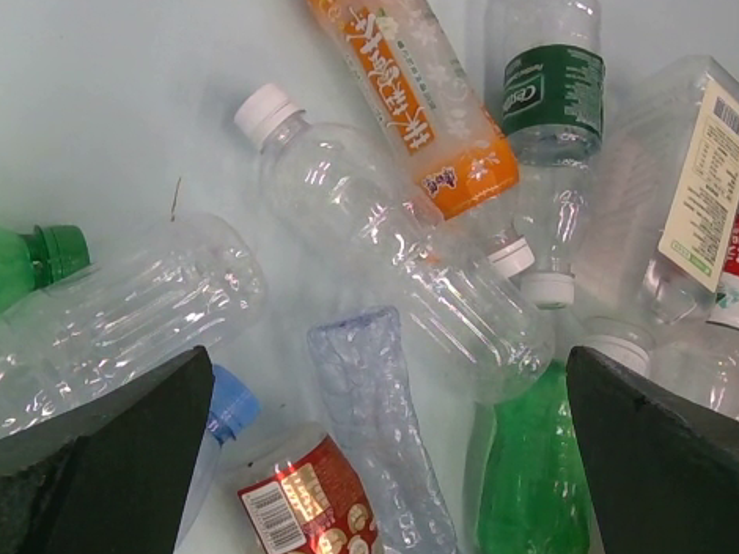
Query: Give the depth of the spot at (126, 142) relative to the camera. Report lengths in centimetres. Leave out the unit.
Result: 31.8
Query: Depth estimate for the spot at (131, 175), please. Report lengths in centimetres. Leave out the unit.
Result: 31.6
Query: distance camera the spot at (359, 293)
Report lengths in centimetres. Leave out the unit.
Result: 35.2
Query: In this picture, how far from the camera is the spot at (697, 260) (centimetres)? Leave out the unit.
Result: 35.5
Query: Quick one: depth of the spot at (274, 293) (centimetres)? Leave out the unit.
Result: 33.5
Query: closer to camera: the spot at (167, 498) or the spot at (352, 121)?
Result: spot at (167, 498)
